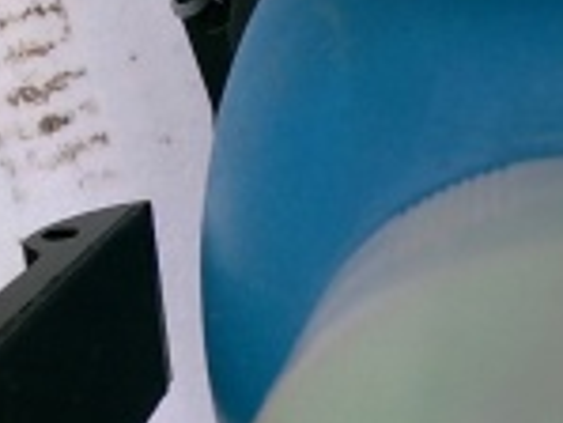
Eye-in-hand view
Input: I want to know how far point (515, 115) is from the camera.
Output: 2.5 in
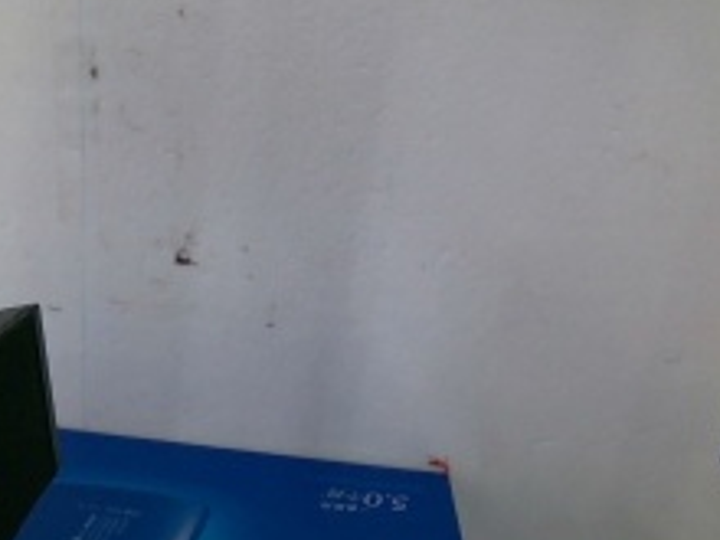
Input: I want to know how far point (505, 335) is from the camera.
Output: 11.2 in
